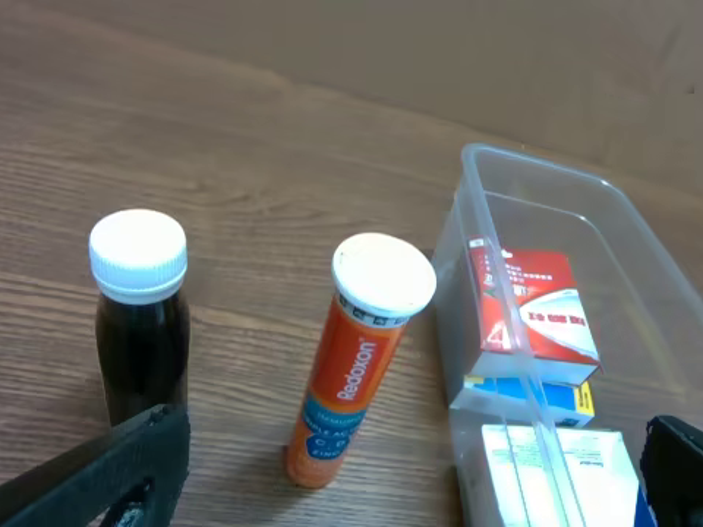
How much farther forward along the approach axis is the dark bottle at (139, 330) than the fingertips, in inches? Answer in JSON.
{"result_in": 2.7}
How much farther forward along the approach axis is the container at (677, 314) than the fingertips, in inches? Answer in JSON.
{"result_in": 6.6}
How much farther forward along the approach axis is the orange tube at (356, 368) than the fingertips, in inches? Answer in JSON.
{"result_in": 2.3}
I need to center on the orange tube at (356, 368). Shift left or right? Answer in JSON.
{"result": "left"}
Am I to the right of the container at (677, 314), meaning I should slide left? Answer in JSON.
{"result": false}
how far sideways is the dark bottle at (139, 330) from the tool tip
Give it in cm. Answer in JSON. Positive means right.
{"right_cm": -9.6}
